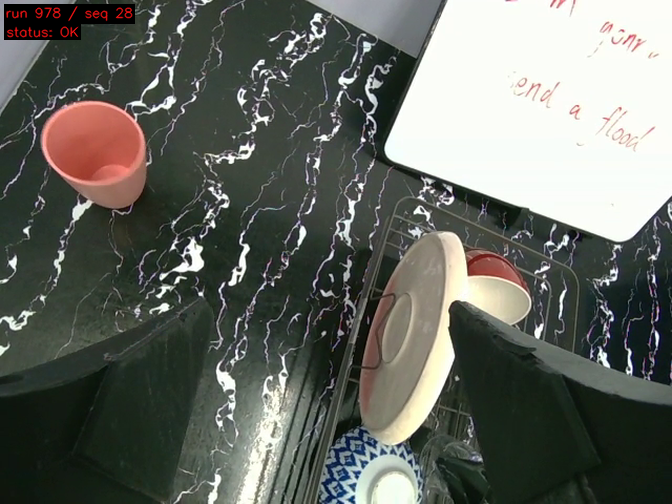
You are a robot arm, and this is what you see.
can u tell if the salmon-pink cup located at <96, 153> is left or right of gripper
Left.
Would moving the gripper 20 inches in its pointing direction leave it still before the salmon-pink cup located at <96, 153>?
Nope.
